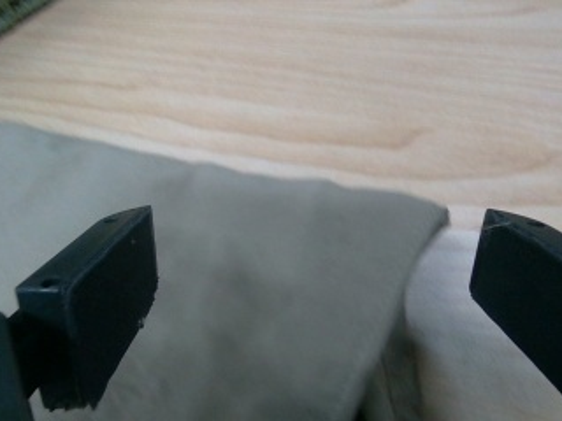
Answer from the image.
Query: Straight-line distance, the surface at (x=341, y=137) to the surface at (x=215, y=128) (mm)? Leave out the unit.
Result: 54
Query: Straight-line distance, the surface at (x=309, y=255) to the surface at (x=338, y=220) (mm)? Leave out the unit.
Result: 16
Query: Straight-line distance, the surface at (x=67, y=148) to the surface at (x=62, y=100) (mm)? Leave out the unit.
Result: 44
